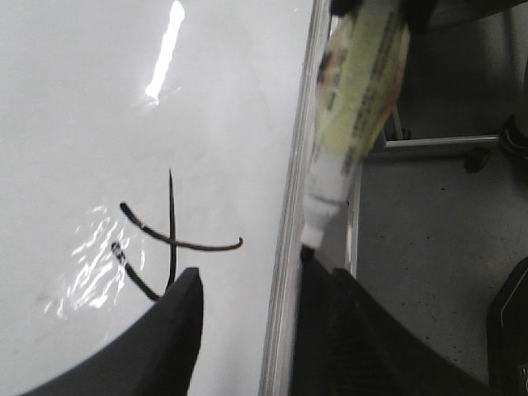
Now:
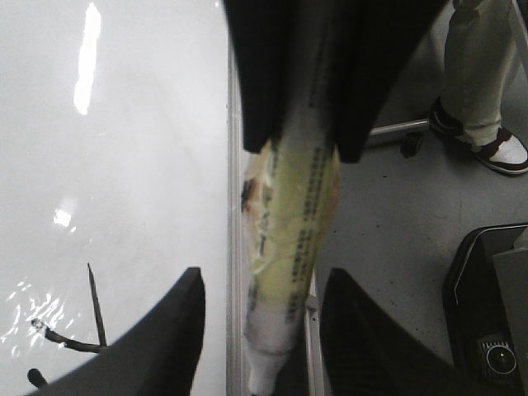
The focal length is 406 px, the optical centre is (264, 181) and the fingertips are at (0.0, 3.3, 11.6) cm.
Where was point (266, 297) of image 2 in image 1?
[328, 147]
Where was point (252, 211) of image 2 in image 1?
[326, 79]
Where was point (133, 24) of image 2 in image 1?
out of view
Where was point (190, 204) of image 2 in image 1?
[259, 142]
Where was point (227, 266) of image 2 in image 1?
[283, 203]
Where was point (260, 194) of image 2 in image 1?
[336, 59]
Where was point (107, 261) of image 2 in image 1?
[185, 171]
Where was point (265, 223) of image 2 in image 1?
[337, 81]
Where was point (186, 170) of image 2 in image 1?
[259, 112]
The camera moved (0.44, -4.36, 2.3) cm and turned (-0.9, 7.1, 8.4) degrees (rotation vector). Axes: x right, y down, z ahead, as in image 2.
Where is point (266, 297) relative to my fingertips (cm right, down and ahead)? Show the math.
Match in image 1: (328, 147)
Lens distortion: small
With the camera's turn undone = (328, 147) rotated by (0.9, -7.1, -8.4) degrees = (271, 136)
Disparity in y = 136 - 297 = -161 px
Pixels from centre = 136 - 181 = -45 px
Depth = (focal length · move down - pixels from centre · move ahead) / disparity = (406 · (-4.36) - (-45) · 2.3) / (-161) = (-1770.16 - (-103.5)) / (-161) = -1666.66 / (-161) = 10.4 cm
Right of the camera = (x - centre x) · depth / focal length = (266 - 264) · 10.4 / 406 = 0.1 cm
Down from the camera = (y - centre y) · depth / focal length = (297 - 181) · 10.4 / 406 = 3.0 cm
Offset = (right, down, depth) - fingertips = (0.1, 3.0, 10.4) - (0.0, 3.3, 11.6) = (0.1, -0.3, -1.2) cm
Between the fingers? yes
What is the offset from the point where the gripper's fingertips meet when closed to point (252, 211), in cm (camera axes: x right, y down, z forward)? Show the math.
Match in image 1: (326, 79)
Lens distortion: small
With the camera's turn undone = (326, 79) rotated by (0.9, -7.1, -8.4) degrees = (260, 69)
Disparity in y = 69 - 211 = -142 px
Pixels from centre = 69 - 181 = -112 px
Depth = (focal length · move down - pixels from centre · move ahead) / disparity = (406 · (-4.36) - (-112) · 2.3) / (-142) = (-1770.16 - (-257.6)) / (-142) = -1512.56 / (-142) = 10.7 cm
Right of the camera = (x - centre x) · depth / focal length = (252 - 264) · 10.7 / 406 = -0.3 cm
Down from the camera = (y - centre y) · depth / focal length = (211 - 181) · 10.7 / 406 = 0.8 cm
Offset = (right, down, depth) - fingertips = (-0.3, 0.8, 10.7) - (0.0, 3.3, 11.6) = (-0.3, -2.5, -0.9) cm
Between the fingers? no
